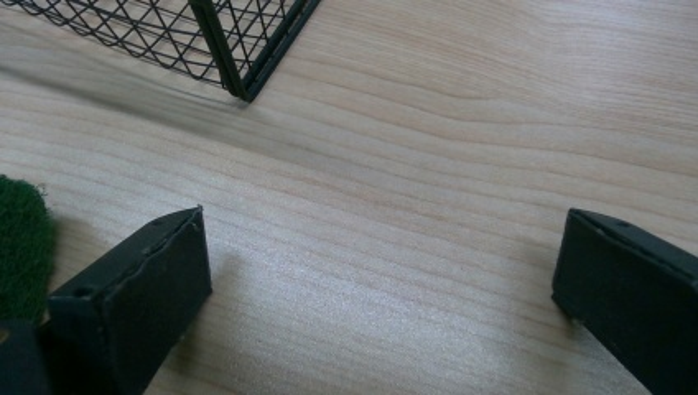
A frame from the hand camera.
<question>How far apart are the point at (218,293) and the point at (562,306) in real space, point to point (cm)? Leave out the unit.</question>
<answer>9.0</answer>
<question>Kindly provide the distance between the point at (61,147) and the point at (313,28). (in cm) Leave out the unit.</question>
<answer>9.9</answer>
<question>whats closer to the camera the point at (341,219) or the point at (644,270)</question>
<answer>point at (644,270)</answer>
